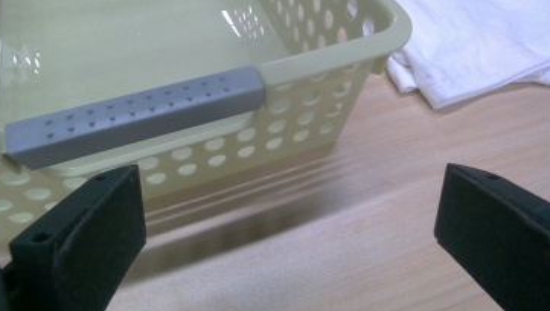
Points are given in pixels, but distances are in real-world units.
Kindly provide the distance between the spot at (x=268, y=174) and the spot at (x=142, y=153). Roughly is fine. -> Estimated: 75 mm.
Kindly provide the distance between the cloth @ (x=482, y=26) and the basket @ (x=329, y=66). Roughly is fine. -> Estimated: 195 mm.
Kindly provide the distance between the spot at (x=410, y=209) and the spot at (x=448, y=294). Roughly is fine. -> Estimated: 44 mm.
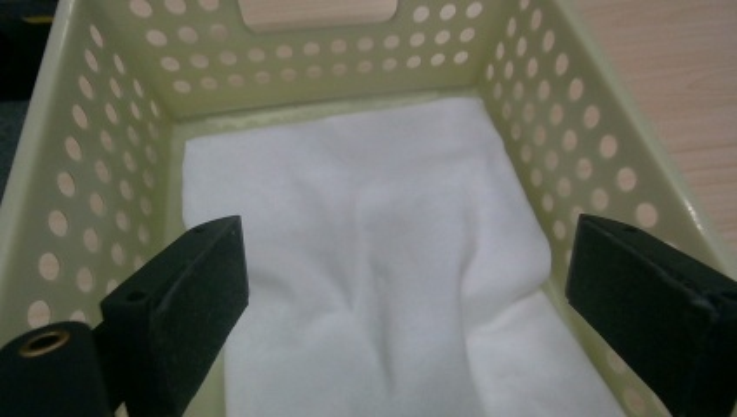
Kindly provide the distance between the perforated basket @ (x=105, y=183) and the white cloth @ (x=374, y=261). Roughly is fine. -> Estimated: 115 mm.
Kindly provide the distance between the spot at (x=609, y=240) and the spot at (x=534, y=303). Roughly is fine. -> Estimated: 111 mm.
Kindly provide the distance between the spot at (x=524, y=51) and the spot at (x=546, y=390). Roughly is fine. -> Estimated: 160 mm.
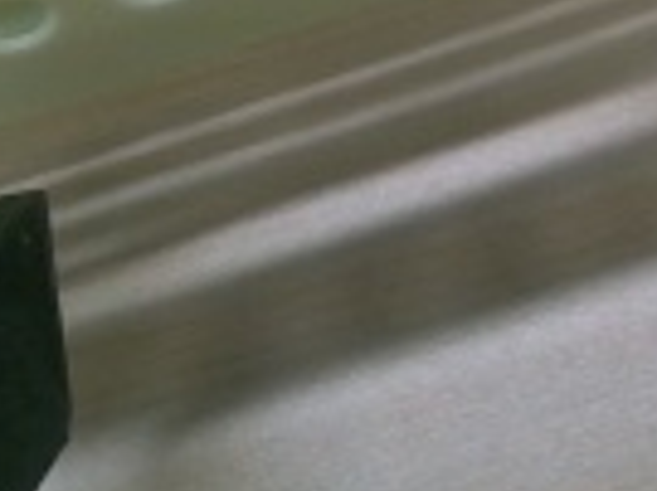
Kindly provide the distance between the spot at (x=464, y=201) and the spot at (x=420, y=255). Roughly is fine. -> Estimated: 8 mm.
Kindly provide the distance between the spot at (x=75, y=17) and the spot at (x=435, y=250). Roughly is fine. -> Estimated: 45 mm.
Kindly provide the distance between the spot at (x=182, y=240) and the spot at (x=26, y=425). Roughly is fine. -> Estimated: 34 mm.
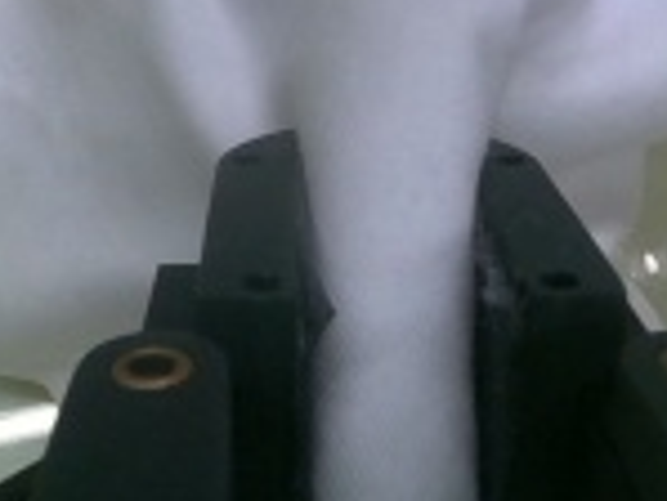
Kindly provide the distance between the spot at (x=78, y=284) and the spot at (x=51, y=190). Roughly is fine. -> Estimated: 16 mm.
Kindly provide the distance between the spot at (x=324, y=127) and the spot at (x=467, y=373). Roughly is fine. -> Estimated: 28 mm.
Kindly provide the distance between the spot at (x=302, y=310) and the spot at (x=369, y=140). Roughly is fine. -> Estimated: 21 mm.
